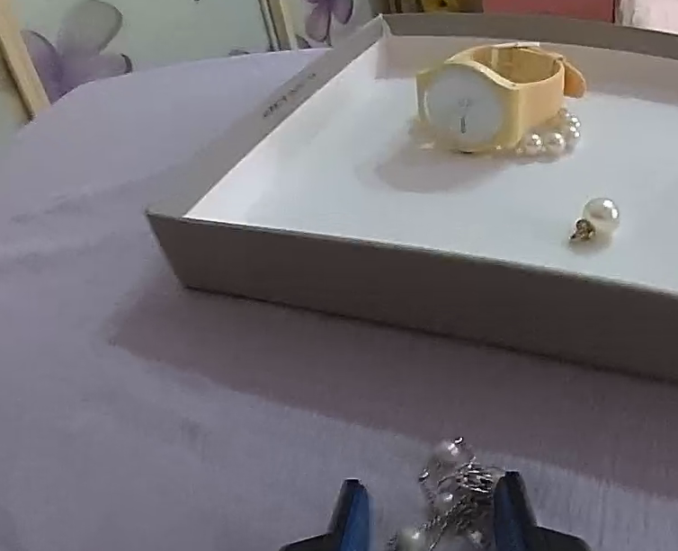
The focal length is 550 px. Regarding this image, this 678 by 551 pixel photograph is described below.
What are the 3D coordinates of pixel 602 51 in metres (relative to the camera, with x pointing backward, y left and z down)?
(-0.258, -0.134, -0.126)

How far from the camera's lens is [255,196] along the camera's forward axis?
0.23 meters

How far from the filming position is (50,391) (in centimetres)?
18.6

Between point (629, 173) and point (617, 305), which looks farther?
point (629, 173)

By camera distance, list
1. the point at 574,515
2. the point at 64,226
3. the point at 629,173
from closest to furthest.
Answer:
1. the point at 574,515
2. the point at 629,173
3. the point at 64,226

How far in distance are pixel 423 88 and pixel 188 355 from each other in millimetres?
139

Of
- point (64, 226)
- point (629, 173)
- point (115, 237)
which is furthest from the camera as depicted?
point (64, 226)

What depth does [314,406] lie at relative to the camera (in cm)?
15.2

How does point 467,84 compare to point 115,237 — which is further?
point 115,237

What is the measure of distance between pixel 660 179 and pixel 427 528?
0.17 meters

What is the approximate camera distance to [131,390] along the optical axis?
0.17 meters

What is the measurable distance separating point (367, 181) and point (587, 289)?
0.13m

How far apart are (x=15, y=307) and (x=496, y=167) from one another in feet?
0.74

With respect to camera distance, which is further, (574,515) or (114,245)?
(114,245)

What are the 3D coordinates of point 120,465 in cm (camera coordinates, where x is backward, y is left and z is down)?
(-15.3, 6.9, 5.4)

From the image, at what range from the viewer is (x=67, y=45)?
0.88 m

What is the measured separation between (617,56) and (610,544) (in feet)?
0.82

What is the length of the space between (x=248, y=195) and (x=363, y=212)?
0.167ft

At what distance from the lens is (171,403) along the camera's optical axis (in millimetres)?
166

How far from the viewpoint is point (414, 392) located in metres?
0.15

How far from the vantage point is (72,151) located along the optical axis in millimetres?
370

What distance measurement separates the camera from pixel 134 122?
0.37 metres

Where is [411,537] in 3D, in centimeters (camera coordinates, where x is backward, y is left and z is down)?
(-11.5, -1.5, 5.9)
